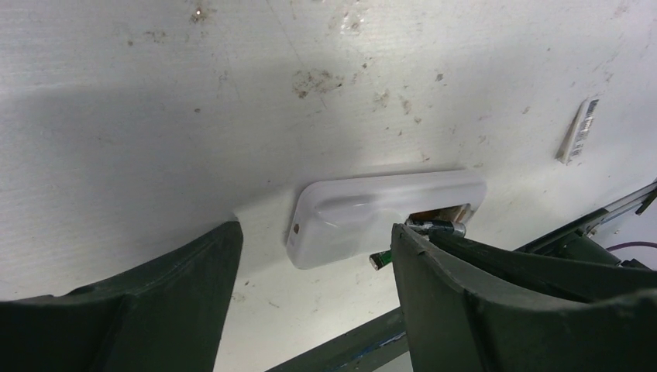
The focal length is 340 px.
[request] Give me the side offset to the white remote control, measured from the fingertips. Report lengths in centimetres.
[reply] right by 2.3
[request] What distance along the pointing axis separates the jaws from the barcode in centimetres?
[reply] 12.2
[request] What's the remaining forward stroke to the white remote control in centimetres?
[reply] 1.0
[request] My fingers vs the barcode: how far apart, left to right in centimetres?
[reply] right by 20.2
